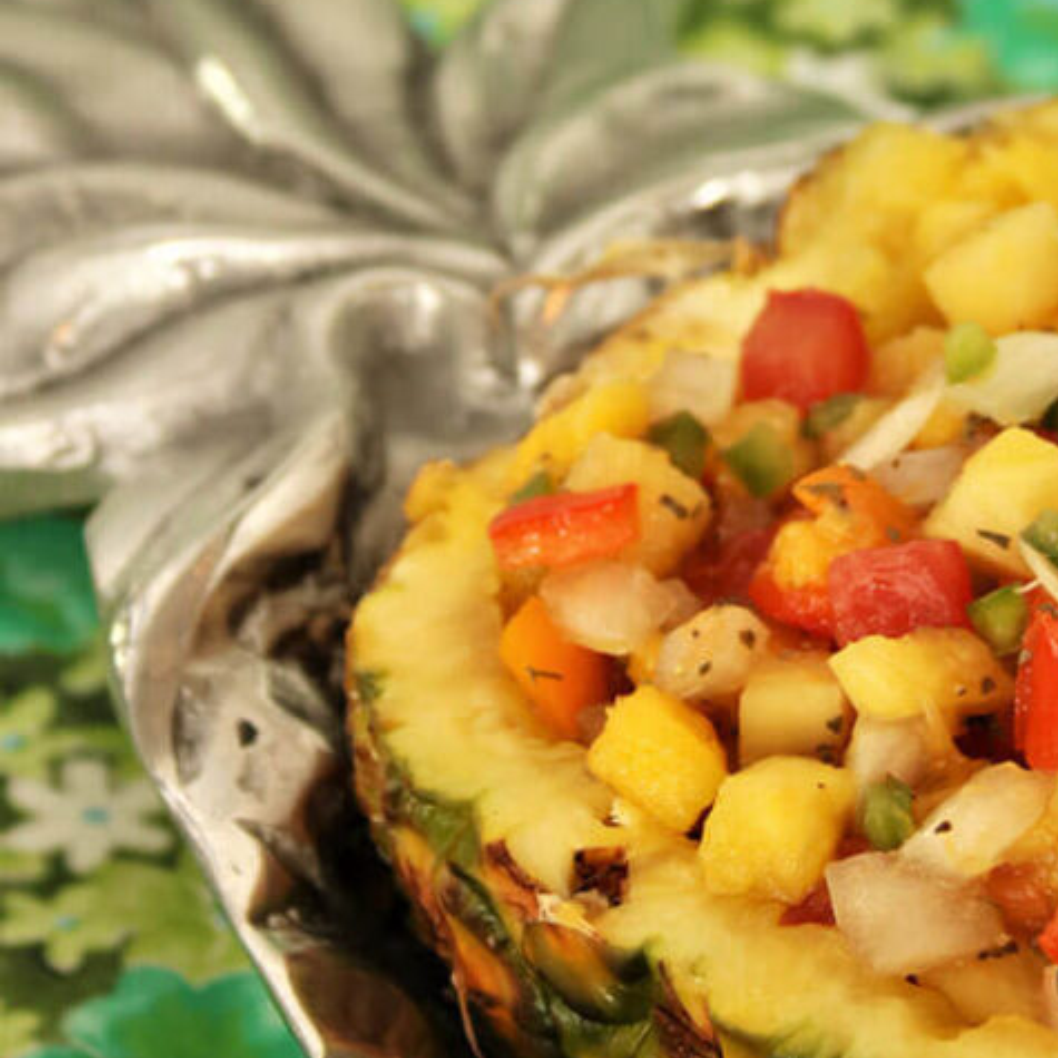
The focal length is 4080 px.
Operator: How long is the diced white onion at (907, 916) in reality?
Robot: About 1.6 cm, I think.
